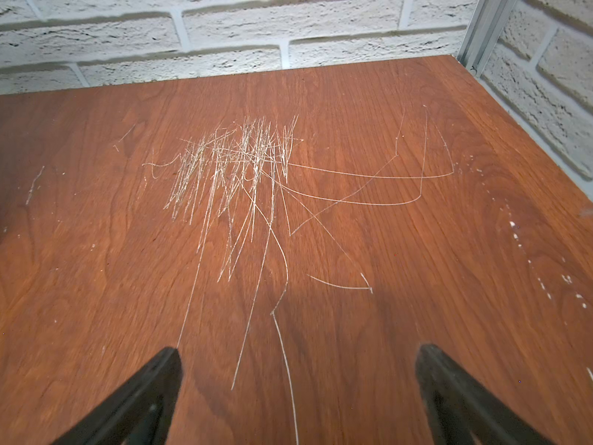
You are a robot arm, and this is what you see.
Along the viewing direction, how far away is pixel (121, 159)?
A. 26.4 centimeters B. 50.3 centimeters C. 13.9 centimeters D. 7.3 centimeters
A

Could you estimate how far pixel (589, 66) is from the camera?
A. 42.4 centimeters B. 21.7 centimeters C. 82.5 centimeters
B

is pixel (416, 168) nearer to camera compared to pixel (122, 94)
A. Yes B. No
A

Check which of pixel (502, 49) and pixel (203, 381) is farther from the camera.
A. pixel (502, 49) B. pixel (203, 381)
A

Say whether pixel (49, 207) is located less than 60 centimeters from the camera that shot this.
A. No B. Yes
B

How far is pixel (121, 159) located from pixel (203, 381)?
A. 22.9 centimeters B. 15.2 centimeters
A

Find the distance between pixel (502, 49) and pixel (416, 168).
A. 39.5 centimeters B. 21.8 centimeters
B

